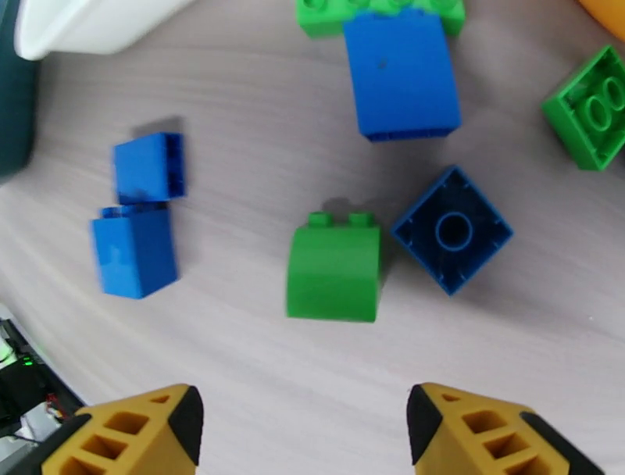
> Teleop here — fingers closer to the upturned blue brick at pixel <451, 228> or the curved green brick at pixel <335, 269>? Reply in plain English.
Closer one's the curved green brick.
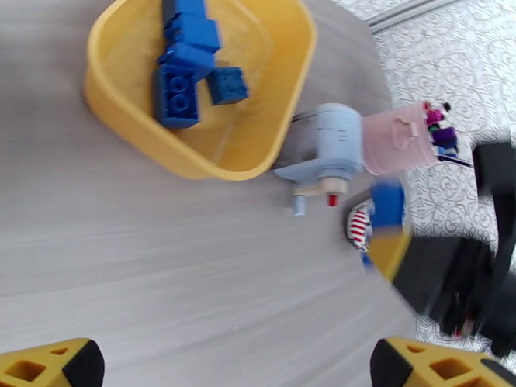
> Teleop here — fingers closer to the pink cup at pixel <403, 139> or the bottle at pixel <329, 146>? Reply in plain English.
Closer one's the bottle.
